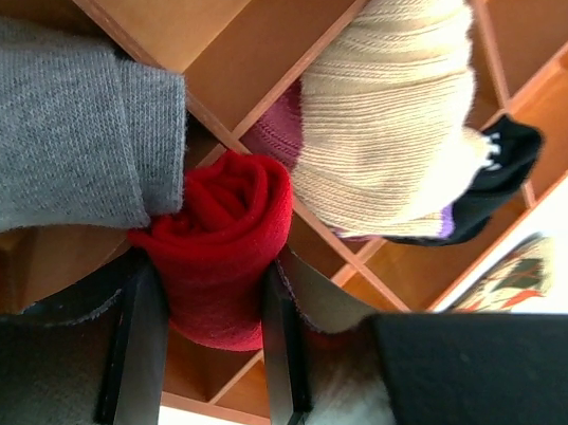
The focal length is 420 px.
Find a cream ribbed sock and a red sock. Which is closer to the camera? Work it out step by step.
Cream ribbed sock: at (388, 105), depth ≈ 12.2 cm
Red sock: at (226, 226), depth ≈ 10.1 cm
Compare the depths: 10.1 < 12.2
Closer: red sock
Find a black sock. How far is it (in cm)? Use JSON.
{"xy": [506, 152], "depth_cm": 16.1}
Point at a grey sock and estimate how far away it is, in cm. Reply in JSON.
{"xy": [15, 136], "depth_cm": 8.1}
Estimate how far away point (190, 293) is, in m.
0.11
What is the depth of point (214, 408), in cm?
17.6
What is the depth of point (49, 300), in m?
0.08
